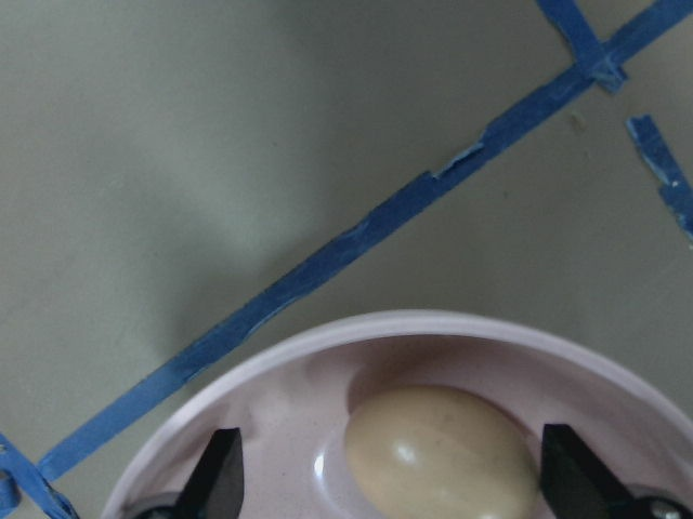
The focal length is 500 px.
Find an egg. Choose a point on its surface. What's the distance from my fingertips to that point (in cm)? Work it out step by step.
Where the fingertips would meet: pixel (388, 440), depth: about 16.0 cm
Egg: pixel (434, 453), depth: about 14.5 cm
Forward = object depth - fingertip depth = 14.5 - 16.0 = -1.5 cm
Right of the fingertips: about 1.2 cm
Down from the fingertips: about -0.2 cm
Straight-line distance = sqrt(forward^2 + right^2 + down^2) = sqrt((-1.5)^2 + 1.2^2 + (-0.2)^2) = 1.9 cm
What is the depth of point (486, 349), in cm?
16.1
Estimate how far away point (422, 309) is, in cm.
17.0
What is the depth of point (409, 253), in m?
0.166
